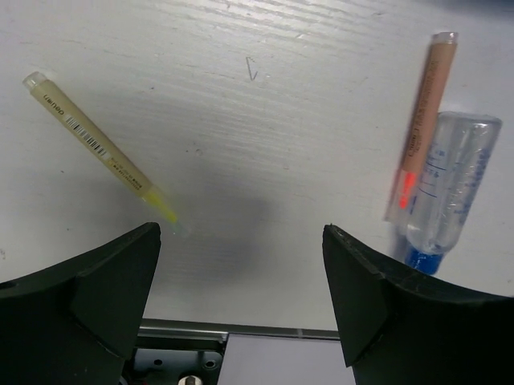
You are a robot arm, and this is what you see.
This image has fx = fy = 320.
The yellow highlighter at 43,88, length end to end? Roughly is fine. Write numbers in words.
One hundred twenty millimetres.

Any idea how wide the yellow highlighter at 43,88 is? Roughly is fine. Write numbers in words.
Eleven millimetres.

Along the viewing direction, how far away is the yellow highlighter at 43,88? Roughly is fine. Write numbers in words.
One hundred fifty-six millimetres.

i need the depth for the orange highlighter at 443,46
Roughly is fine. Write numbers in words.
One hundred seventy-three millimetres.

